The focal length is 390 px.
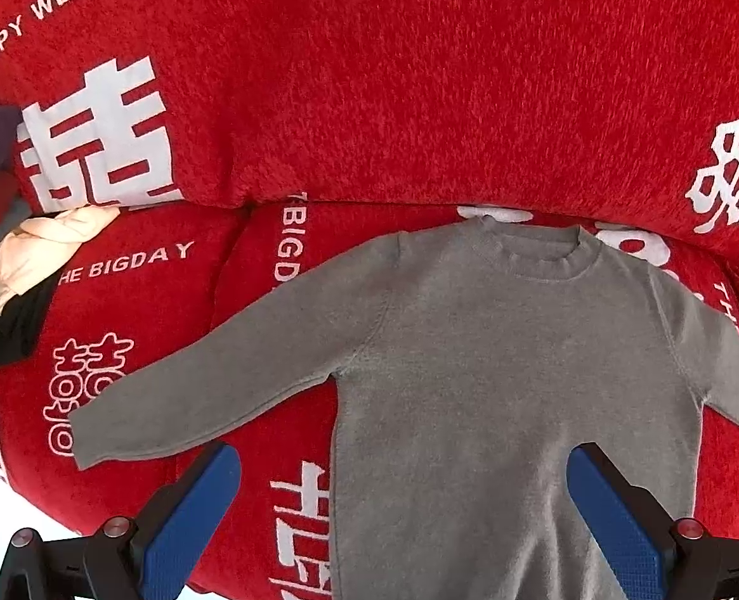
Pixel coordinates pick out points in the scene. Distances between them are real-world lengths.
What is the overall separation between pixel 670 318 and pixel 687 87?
28.1 cm

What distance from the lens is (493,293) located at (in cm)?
42.1

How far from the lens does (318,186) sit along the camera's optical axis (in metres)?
0.477

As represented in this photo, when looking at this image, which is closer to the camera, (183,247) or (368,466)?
(368,466)

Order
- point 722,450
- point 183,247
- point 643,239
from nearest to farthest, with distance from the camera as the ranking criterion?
point 722,450 < point 643,239 < point 183,247

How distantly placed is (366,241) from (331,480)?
27.5cm

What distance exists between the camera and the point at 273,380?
1.303 ft

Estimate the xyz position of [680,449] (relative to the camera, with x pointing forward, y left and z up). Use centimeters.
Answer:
(31.0, -34.4, -16.1)

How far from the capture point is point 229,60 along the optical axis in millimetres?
358

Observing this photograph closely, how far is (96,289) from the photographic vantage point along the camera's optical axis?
0.500 m

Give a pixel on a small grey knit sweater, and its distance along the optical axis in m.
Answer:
(500, 406), 0.362 m

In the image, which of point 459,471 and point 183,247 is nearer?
point 459,471

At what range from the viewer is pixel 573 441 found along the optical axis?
335 millimetres

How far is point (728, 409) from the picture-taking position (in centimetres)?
32.0

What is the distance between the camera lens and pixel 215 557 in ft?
1.128

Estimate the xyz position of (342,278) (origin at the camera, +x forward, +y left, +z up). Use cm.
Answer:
(44.7, 3.1, 2.5)

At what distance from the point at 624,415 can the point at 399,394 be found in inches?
9.65

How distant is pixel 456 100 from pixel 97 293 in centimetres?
55.2
